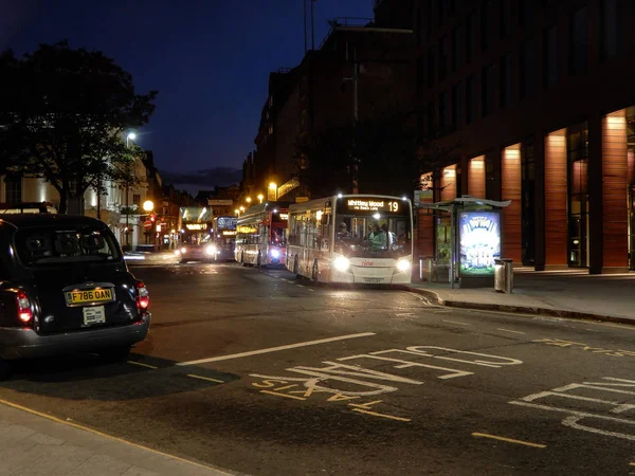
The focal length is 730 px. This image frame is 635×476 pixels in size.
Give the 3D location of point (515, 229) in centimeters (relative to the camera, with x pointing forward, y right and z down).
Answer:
(3697, 1005, -46)

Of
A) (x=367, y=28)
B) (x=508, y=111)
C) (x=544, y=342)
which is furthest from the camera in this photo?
(x=367, y=28)

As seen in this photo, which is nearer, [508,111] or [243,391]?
[243,391]

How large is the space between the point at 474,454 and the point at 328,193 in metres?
35.6

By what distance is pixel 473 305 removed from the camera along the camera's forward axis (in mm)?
17531

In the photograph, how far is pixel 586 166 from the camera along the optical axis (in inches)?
1277

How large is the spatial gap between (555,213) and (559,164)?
2.24 meters

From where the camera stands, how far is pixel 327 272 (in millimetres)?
23719

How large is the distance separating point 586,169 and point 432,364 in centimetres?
2569

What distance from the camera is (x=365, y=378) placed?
28.1ft

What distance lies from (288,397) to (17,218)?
4266 mm

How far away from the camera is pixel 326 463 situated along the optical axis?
544 cm

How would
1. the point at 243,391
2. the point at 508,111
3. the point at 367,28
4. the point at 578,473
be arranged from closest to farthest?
the point at 578,473
the point at 243,391
the point at 508,111
the point at 367,28

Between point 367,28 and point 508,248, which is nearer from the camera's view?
point 508,248

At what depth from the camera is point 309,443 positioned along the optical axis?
595 cm

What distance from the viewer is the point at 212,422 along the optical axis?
664 centimetres

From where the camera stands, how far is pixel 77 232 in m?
9.45

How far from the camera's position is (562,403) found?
7.27 m

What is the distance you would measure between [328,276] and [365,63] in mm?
48005

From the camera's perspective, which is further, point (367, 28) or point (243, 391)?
point (367, 28)

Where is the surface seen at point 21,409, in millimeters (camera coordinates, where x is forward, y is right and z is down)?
(6883, -2790, 1622)

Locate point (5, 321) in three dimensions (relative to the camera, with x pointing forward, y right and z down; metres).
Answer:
(8.27, -3.53, 0.94)

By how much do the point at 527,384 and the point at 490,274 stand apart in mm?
14292
